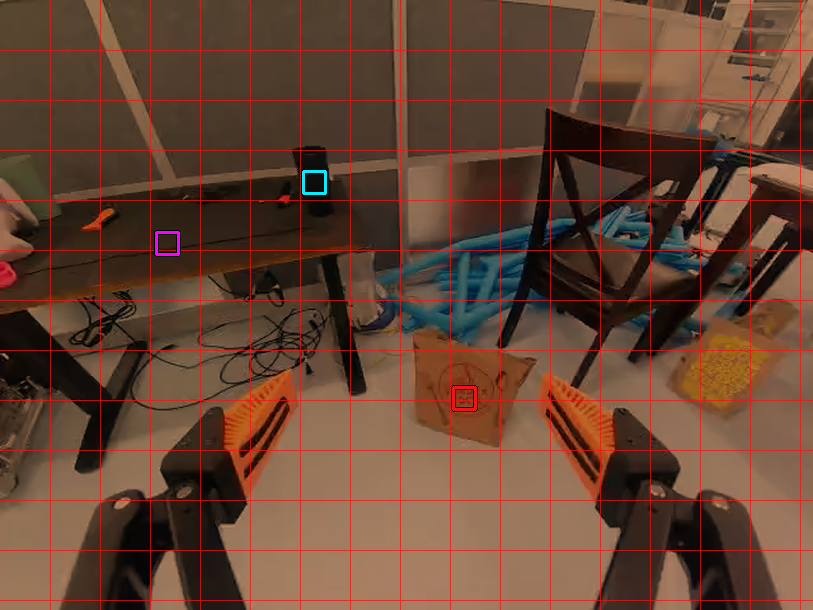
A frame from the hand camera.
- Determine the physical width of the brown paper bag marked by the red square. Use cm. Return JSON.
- {"value_cm": 32.4}
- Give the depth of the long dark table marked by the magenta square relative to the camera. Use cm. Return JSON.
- {"value_cm": 74.3}
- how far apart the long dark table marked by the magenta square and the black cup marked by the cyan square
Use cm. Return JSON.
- {"value_cm": 38.9}
